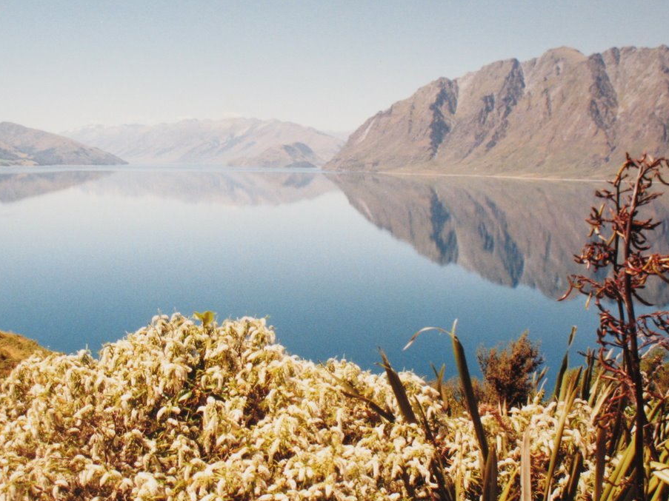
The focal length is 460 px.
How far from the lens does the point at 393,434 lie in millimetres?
4159

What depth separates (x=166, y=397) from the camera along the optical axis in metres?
4.32

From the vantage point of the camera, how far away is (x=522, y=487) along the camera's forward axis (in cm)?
283

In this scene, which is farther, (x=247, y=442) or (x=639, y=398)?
(x=247, y=442)

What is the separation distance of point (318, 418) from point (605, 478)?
2.30 meters

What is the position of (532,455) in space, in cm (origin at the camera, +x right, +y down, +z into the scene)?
(175, 182, 403)

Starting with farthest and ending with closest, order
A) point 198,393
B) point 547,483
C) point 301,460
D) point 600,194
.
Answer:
point 198,393 → point 301,460 → point 547,483 → point 600,194

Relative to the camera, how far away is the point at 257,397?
451 cm

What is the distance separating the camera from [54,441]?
4.17 meters

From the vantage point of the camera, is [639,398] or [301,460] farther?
[301,460]

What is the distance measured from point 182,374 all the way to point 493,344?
1656 inches

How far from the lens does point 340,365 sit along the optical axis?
17.0 ft

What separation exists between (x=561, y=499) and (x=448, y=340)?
41368mm

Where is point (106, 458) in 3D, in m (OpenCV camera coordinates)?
(-1.99, 1.82, 4.04)

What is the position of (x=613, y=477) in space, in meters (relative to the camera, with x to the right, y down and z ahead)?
(2.01, 1.65, 3.29)

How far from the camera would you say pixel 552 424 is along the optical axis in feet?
15.2

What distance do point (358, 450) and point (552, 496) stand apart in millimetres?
1662

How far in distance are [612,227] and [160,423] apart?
4.00 m

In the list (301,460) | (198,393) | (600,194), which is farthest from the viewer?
(198,393)

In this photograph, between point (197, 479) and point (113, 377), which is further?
point (113, 377)

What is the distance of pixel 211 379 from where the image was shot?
437 cm

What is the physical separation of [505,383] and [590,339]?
90.6 ft

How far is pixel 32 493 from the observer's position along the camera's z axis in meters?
3.67
